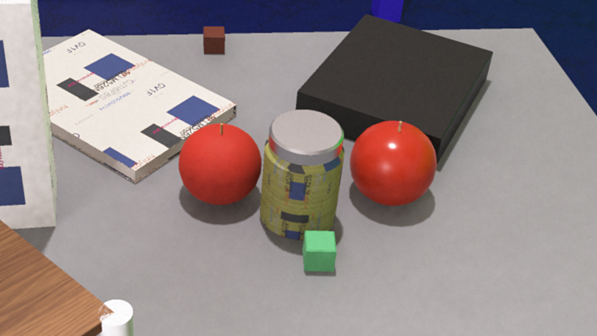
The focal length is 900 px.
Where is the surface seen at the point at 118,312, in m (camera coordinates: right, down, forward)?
(-0.083, 0.067, 0.416)

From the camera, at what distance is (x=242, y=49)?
1.02 m

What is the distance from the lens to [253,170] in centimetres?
78.1

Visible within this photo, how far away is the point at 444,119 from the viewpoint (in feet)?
2.88

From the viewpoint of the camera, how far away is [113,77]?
928mm

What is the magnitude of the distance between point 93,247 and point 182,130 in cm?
16.5

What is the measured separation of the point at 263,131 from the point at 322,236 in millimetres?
185

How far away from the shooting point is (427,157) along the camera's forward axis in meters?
0.79

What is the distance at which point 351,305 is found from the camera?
727 millimetres

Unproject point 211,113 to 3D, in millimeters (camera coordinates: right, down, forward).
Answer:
(-86, -54, 892)

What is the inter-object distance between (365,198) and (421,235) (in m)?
0.07

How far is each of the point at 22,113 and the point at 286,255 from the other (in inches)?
9.65

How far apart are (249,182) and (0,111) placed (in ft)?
0.71

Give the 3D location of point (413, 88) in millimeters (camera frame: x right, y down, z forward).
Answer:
(117, -81, 917)

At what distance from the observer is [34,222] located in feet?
2.50

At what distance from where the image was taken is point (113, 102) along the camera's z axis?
0.89 m

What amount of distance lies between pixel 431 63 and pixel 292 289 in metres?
0.34

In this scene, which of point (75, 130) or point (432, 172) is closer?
point (432, 172)

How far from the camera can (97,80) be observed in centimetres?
92.0
